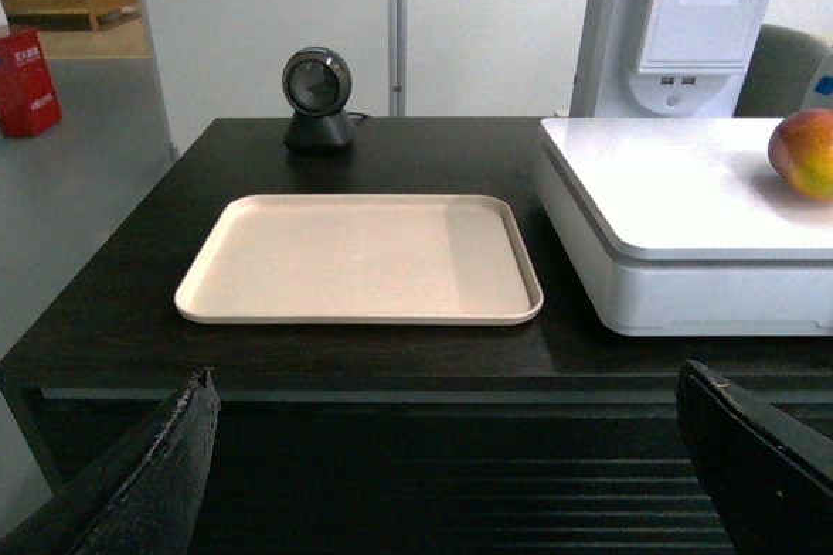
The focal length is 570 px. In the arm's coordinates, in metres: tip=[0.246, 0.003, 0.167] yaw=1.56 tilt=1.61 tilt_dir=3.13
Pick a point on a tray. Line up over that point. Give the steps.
Tray: at (360, 258)
Spot straight below the gripper: below the image
Offset right in the image ≈ -0.034 m
Offset up in the image ≈ 0.390 m
Image right, in the arm's axes = (cos(yaw), sin(yaw)) = (cos(1.56), sin(1.56)) = (0.011, 1.000)
Image up, in the arm's axes = (-sin(yaw), cos(yaw)) = (-1.000, 0.011)
Move = offset right * image right + offset up * image up = -0.034 * (0.011, 1.000) + 0.390 * (-1.000, 0.011) = (-0.390, -0.030) m
Target = tip + move = (0.246, 0.003) + (-0.390, -0.030) = (-0.144, -0.027) m
Distance to move = sqrt((-0.390)^2 + (-0.030)^2) = 0.391 m
Lined up before moving (within 0.02 m)? 0.391 >= 0.02, so no
